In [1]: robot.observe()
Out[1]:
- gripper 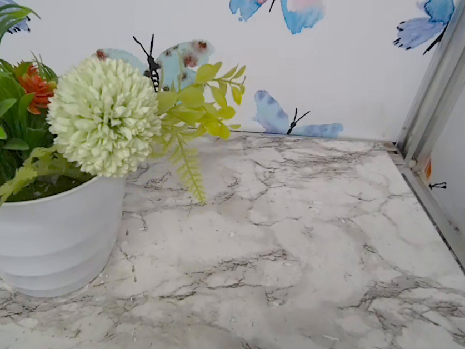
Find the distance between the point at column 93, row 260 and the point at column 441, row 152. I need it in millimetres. 491 mm
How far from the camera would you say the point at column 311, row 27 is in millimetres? 466 mm
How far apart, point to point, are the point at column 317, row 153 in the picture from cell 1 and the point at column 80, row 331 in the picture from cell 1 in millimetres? 335 mm
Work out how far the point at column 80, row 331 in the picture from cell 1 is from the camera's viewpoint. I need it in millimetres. 275 mm
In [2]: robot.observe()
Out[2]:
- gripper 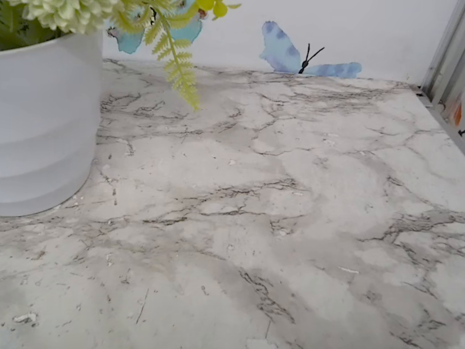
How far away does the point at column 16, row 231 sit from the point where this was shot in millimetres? 234 mm
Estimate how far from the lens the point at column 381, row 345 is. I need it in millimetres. 213 mm
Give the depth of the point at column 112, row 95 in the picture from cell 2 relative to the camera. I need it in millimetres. 366 mm
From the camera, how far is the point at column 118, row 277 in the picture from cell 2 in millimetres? 221 mm
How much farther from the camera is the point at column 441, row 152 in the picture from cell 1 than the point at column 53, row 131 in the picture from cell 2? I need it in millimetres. 342 mm
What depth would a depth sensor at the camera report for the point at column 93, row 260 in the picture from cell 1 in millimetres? 282 mm
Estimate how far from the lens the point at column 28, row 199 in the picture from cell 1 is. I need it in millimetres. 221 mm
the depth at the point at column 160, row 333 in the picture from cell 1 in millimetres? 284 mm
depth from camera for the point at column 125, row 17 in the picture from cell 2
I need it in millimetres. 193 mm
